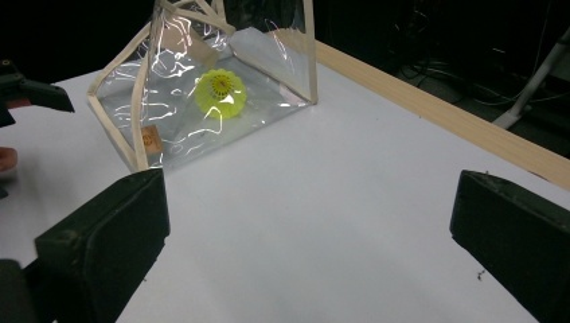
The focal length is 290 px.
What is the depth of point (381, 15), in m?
1.50
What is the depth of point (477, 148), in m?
0.35
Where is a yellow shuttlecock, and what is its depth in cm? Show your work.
Position in the image: (221, 94)
Opposite edges: (195, 93), (246, 93)
Size in the image = 246 − 195 = 51 px
Actual size ≈ 6.5 cm
Depth = focal length × actual size ÷ size in the image = 290 × 6.5 ÷ 51 = 37.0 cm
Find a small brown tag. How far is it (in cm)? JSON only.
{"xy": [149, 131], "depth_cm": 32.0}
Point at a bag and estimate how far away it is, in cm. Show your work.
Position in the image: (210, 76)
Opposite edges: (88, 88), (315, 76)
Size in the image = √((315 − 88)² + (88 − 76)²) = 227 px
Actual size ≈ 31.5 cm
Depth = focal length × actual size ÷ size in the image = 290 × 31.5 ÷ 227 = 40.2 cm
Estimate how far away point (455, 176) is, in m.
0.32
